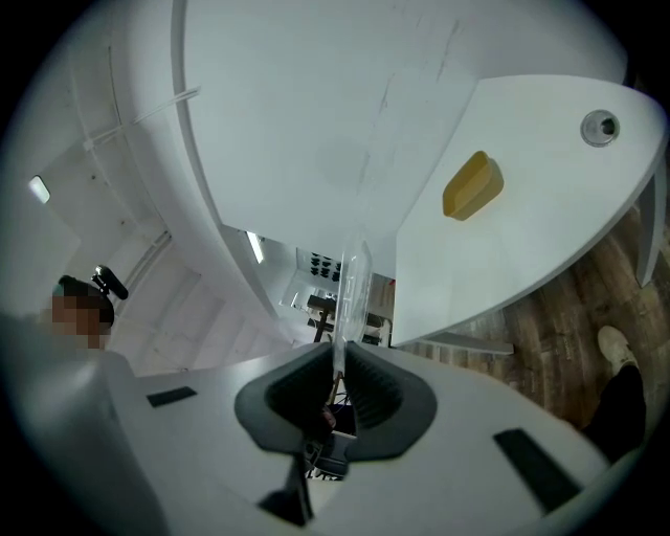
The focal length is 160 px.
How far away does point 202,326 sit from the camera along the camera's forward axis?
9.702ft

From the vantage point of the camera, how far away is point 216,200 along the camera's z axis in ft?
3.365

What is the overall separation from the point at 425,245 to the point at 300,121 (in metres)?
0.727

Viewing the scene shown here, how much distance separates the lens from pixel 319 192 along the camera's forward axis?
0.803 metres

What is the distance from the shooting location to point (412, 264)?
1.896ft

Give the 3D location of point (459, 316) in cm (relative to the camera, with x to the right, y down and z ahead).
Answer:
(26.1, 10.7, 28.1)

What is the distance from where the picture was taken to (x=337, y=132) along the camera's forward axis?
547 millimetres

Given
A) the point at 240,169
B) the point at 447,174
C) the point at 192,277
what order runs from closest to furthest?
the point at 447,174 < the point at 240,169 < the point at 192,277

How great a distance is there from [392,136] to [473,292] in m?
0.625

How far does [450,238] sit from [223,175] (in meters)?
1.270

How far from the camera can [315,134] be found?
1.874 feet

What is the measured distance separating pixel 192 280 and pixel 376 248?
139.55 inches

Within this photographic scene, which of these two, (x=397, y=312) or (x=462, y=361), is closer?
(x=397, y=312)

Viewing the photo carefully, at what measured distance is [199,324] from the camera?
2.859 m

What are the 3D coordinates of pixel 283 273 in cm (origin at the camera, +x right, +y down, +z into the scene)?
(-158.8, 20.9, 455.1)

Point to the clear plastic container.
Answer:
[355,274]

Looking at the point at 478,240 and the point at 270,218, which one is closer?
the point at 478,240

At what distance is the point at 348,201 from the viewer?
31.67 inches
